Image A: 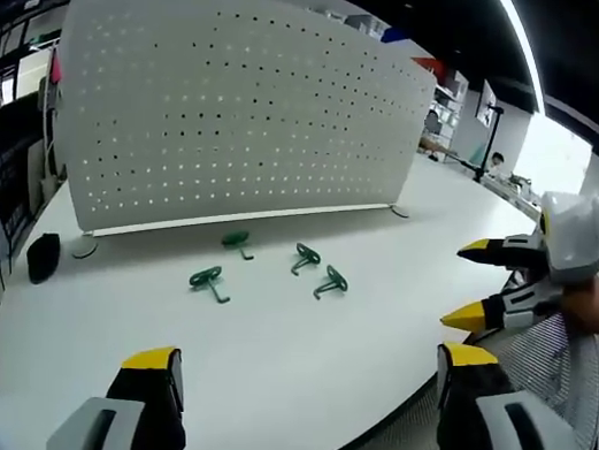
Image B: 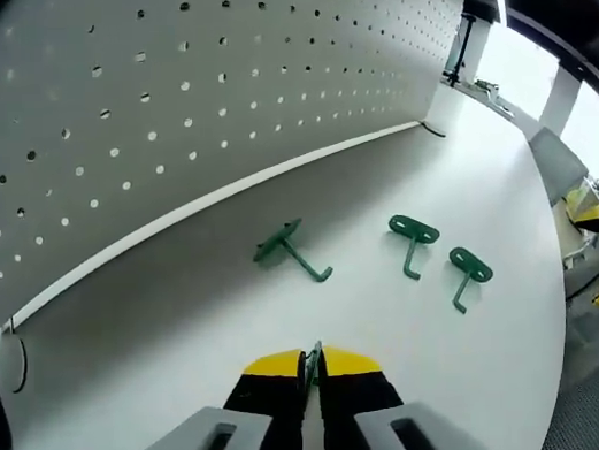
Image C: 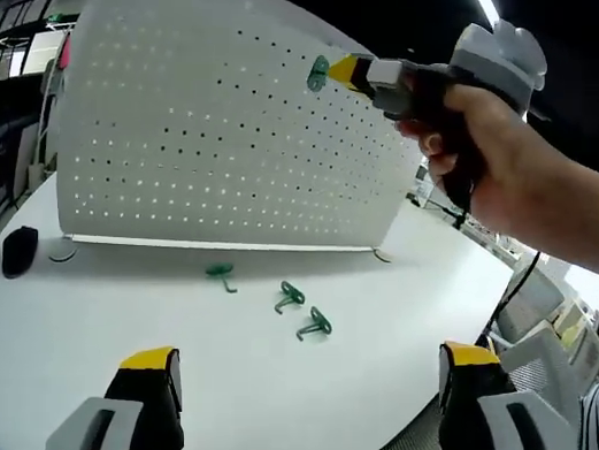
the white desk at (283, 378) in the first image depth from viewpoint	198 mm.
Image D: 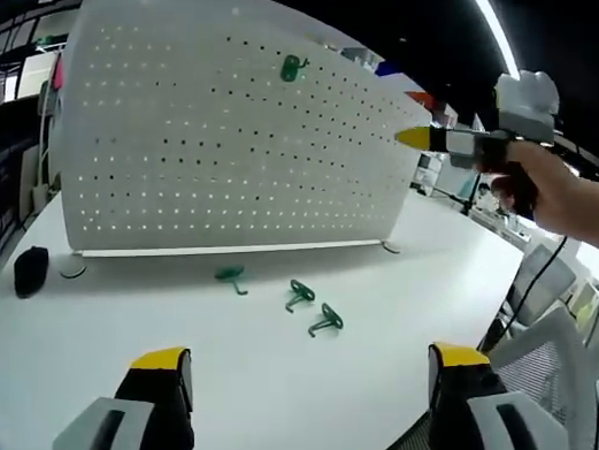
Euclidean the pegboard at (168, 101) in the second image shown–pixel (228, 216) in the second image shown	99 mm.
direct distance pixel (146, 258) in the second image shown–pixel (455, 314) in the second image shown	231 mm.
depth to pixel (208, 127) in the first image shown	313 mm.
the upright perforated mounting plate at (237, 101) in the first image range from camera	311 mm.
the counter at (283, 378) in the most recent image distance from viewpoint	216 mm.
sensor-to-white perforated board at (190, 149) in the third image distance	298 mm.
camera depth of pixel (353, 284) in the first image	331 mm.
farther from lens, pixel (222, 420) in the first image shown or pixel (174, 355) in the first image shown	Pixel (222, 420) in the first image shown.
